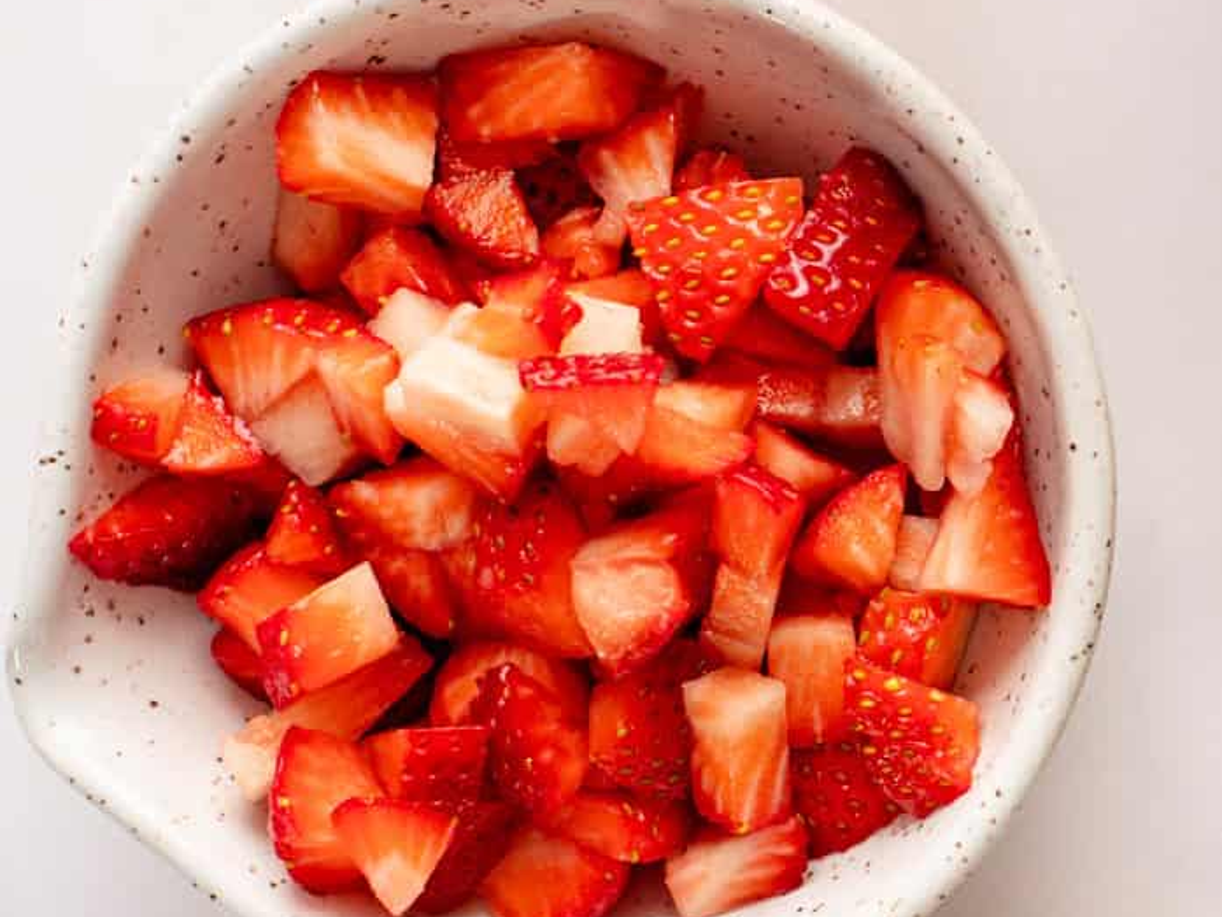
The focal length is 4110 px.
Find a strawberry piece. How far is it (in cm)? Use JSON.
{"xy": [540, 93], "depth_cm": 40.5}
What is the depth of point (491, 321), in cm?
39.8
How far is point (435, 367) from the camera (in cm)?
39.6
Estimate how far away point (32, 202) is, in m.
0.444
